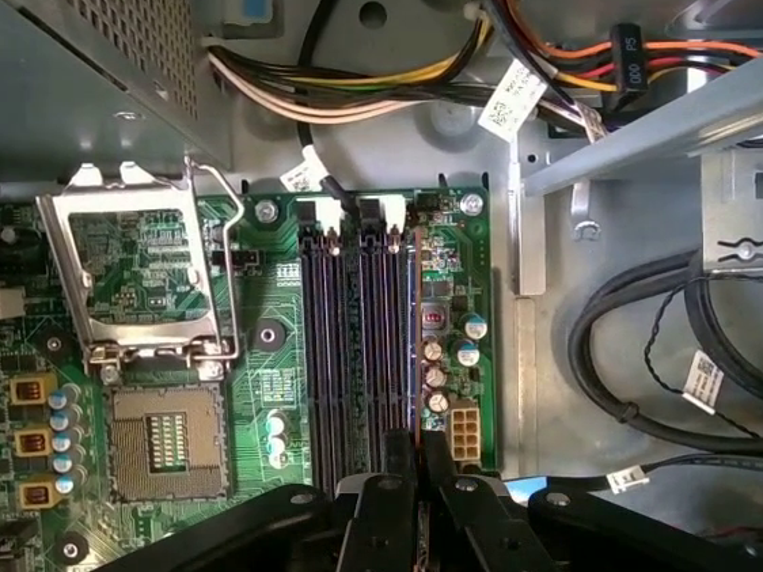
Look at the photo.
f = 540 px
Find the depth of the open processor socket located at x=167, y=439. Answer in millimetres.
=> Maybe 190 mm.
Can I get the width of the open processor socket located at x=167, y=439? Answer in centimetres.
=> I'd estimate 3.9 cm.
